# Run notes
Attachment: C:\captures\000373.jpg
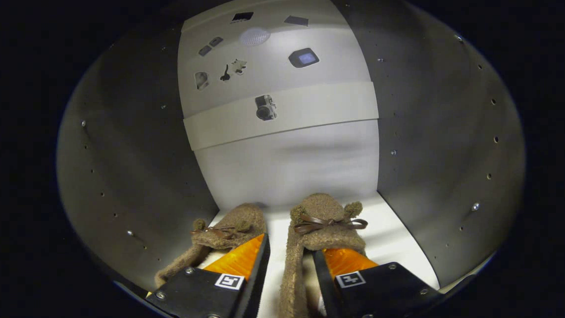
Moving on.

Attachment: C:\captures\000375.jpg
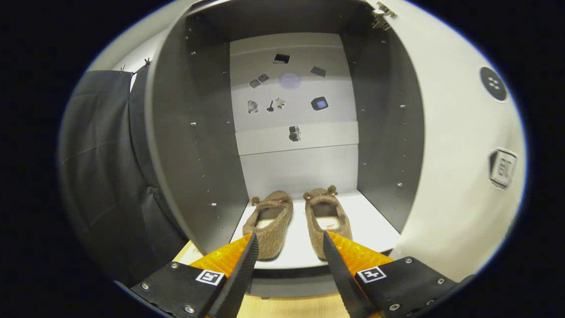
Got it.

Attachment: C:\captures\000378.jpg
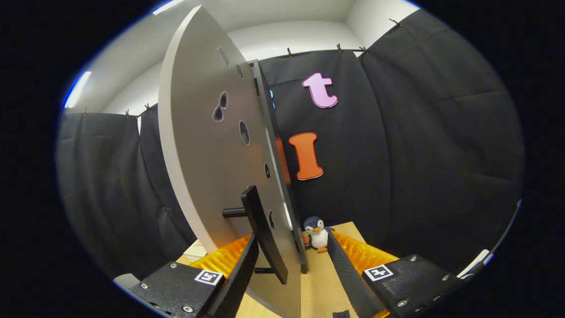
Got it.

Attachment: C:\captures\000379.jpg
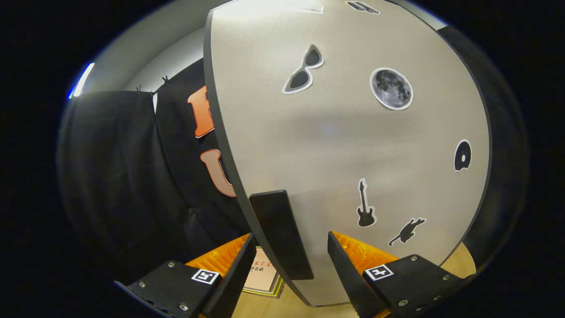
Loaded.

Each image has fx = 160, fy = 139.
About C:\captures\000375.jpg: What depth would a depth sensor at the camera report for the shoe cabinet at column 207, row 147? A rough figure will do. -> 29 cm
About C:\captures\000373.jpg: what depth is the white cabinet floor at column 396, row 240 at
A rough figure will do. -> 15 cm
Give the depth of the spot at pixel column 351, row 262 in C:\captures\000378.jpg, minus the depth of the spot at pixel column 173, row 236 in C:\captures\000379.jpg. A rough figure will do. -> -63 cm
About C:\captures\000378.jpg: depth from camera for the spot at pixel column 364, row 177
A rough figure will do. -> 82 cm
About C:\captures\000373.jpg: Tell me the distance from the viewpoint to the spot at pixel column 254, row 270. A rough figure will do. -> 8 cm
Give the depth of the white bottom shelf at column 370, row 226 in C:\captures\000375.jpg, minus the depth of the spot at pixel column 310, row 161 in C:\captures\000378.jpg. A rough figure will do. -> -60 cm
